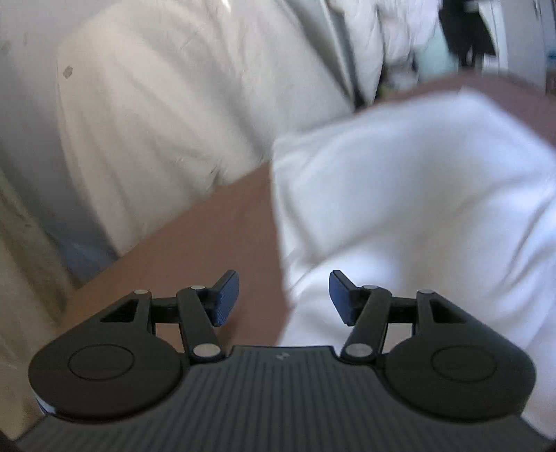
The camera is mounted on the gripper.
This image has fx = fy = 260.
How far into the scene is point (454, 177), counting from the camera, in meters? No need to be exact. Approximately 0.30 meters.
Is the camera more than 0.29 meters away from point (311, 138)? yes
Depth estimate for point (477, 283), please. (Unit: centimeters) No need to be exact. It's 20 centimeters away.
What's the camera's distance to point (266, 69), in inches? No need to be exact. 25 inches or so.
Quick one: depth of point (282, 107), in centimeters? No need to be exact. 70 centimeters.
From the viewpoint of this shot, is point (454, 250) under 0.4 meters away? yes
